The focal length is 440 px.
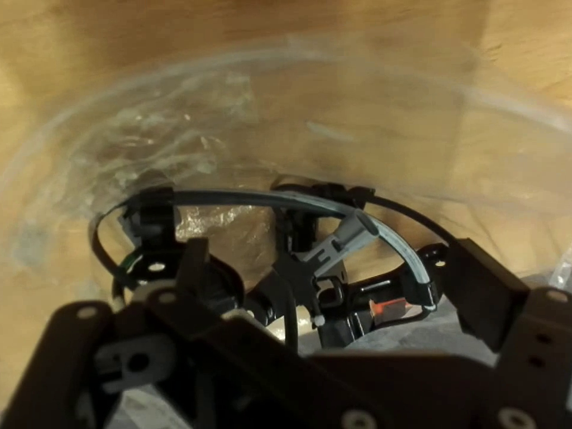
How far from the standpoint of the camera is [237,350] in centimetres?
8.6

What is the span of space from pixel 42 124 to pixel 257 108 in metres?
0.100

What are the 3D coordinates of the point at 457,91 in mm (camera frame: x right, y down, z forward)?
(88, -64, 234)

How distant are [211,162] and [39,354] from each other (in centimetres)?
14.8

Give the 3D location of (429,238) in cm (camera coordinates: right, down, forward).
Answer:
(8.8, 1.5, 28.0)

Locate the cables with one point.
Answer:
(286, 199)

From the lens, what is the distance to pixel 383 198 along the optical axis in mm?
249

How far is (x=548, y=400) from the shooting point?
0.249 feet

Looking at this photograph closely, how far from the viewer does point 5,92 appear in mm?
178

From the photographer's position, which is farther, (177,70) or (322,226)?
(322,226)

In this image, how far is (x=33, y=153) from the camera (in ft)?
0.649

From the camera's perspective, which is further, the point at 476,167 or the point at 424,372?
the point at 476,167

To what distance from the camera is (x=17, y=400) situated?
0.076 meters

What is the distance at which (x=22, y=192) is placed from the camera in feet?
0.690

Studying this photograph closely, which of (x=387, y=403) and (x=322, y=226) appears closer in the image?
(x=387, y=403)

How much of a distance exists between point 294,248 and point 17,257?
0.156 metres

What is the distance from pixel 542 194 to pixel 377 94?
0.425 ft

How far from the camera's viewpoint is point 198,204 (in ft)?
0.705
